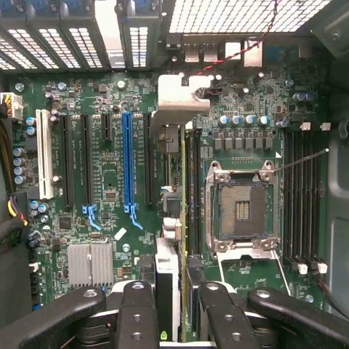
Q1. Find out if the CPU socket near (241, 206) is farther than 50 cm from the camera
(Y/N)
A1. N

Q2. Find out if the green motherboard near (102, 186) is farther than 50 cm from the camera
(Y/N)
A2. N

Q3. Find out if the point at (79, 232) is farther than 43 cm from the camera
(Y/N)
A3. N

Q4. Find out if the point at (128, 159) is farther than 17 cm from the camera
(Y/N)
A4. Y

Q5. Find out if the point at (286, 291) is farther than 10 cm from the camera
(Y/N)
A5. Y

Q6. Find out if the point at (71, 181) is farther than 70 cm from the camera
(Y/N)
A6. N

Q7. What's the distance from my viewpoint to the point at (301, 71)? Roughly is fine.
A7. about 30 cm

